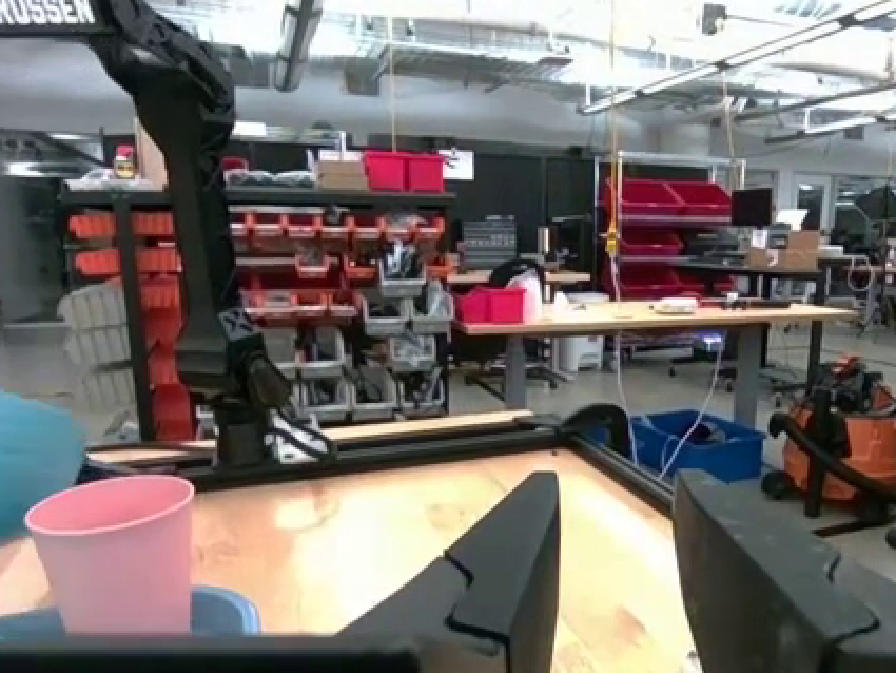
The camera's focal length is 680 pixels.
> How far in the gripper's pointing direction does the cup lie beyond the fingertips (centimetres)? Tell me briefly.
Depth-wise, along the approach, the cup lies in front of the fingers by 19.7 centimetres.
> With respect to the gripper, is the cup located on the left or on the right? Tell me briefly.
The cup is positioned to the gripper's left.
